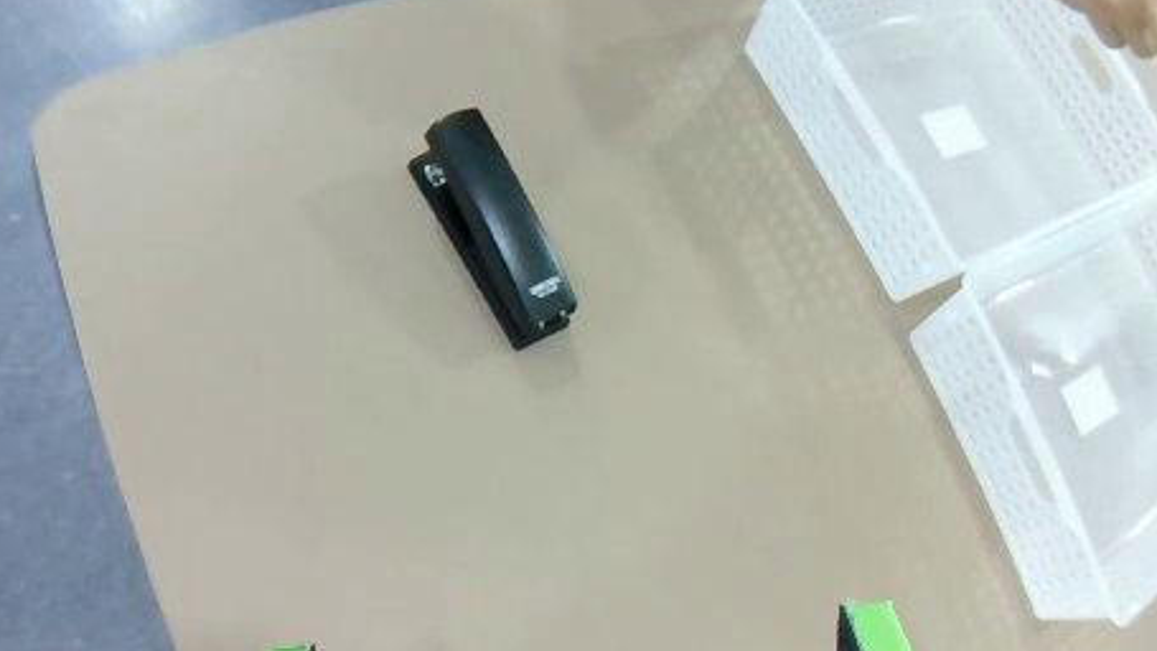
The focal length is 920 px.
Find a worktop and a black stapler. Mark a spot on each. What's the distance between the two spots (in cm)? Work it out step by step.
Worktop: pixel (441, 530), depth ≈ 43.5 cm
Black stapler: pixel (494, 227), depth ≈ 43.4 cm
Difference in the image plane ≈ 14.6 cm
Depth difference = 43.5 − 43.4 = 0.1 cm
Straight-line distance = √(difference in the image plane² + depth difference²) = √(14.6² + 0.1²) = 14.6 cm
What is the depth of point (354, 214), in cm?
47.6
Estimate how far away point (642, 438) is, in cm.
46.8
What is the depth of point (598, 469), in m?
0.46
